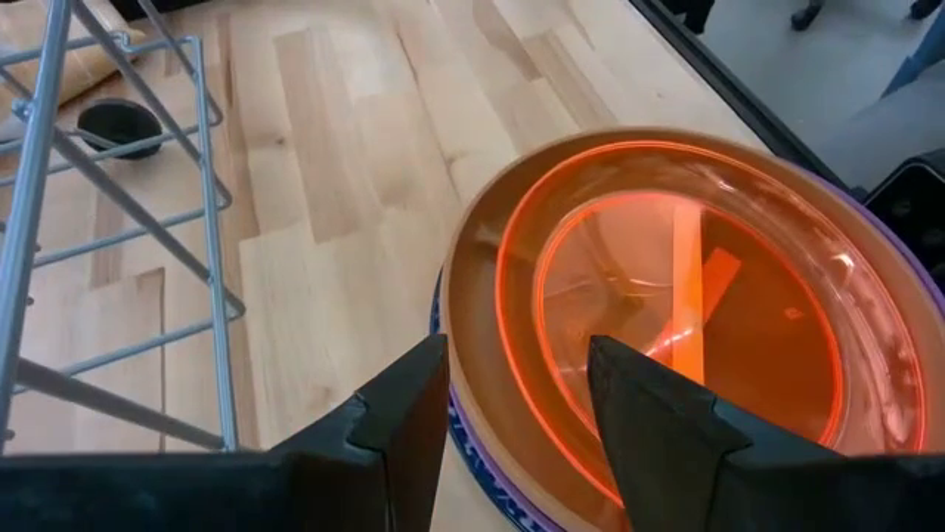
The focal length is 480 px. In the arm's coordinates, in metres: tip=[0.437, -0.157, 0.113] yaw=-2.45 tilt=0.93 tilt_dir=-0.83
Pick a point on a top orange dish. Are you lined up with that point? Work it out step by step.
Top orange dish: at (694, 325)
Spot straight below the gripper: (519, 418)
Error right in the picture ≈ 0.069 m
Error up in the picture ≈ 0.038 m
Picture right, in the arm's axes = (cos(yaw), sin(yaw)) = (cos(-2.45), sin(-2.45)) = (-0.770, -0.638)
Picture up, in the arm's axes = (-sin(yaw), cos(yaw)) = (0.638, -0.770)
Move = error right × picture right + error up × picture up = 0.069 × (-0.770, -0.638) + 0.038 × (0.638, -0.770) = (-0.029, -0.073) m
Goal = tip + move = (0.437, -0.157) + (-0.029, -0.073) = (0.408, -0.230) m
Length of the move = √((-0.029)² + (-0.073)²) = 0.079 m
Lined up (within 0.02 m)? 0.079 ≥ 0.02, so no
